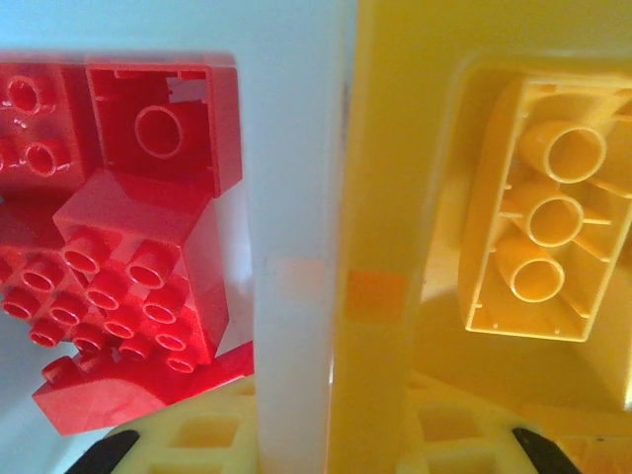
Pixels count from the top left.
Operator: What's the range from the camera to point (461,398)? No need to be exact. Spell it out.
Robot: seventy-three millimetres
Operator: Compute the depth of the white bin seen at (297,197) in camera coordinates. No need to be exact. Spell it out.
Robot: fifty millimetres
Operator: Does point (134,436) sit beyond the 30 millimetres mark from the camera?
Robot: yes
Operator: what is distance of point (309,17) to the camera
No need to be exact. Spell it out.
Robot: forty-two millimetres
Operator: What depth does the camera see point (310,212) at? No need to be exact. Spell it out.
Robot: fifty-one millimetres
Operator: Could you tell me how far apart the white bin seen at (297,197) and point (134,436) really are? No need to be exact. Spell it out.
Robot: forty-seven millimetres
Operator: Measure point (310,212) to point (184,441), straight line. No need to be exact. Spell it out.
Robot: forty-three millimetres
